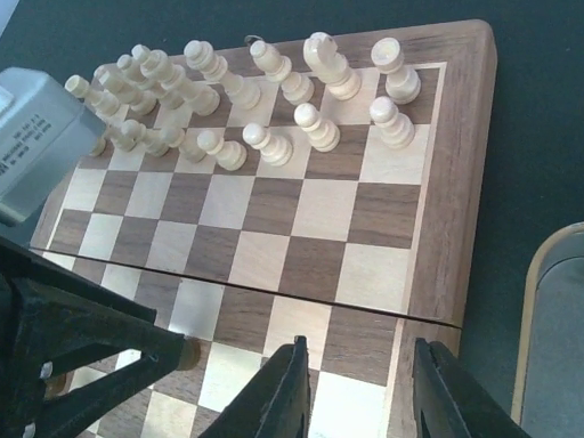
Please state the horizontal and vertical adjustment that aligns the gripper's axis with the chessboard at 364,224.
Right: 0.1 in and down: 0.9 in.

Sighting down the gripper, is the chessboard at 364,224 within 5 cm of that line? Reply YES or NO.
YES

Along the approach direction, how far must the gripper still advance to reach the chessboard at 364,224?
About 4.3 in.

